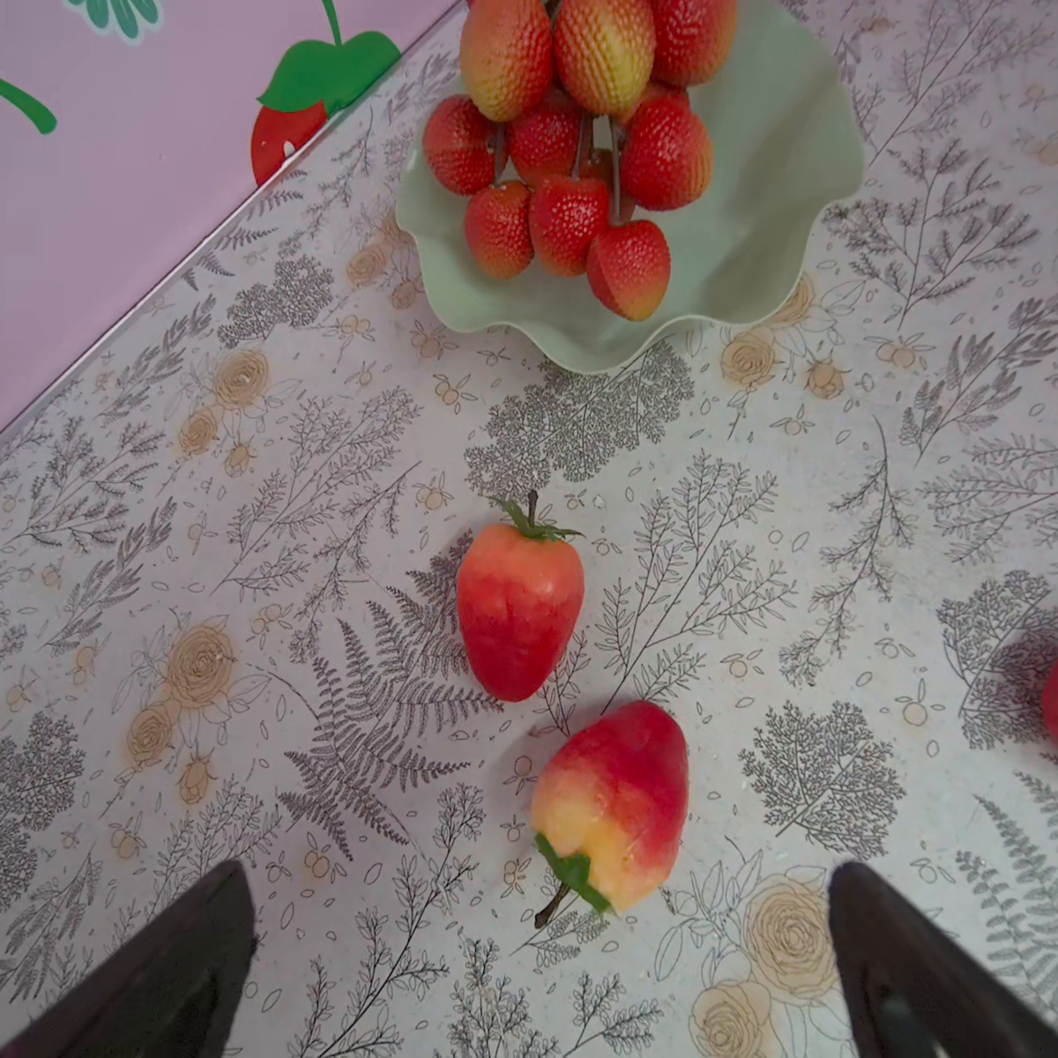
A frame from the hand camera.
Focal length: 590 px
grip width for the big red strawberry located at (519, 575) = 5.6 cm.
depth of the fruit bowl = 28.7 cm.
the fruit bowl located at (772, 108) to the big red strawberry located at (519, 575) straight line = 24.5 cm.
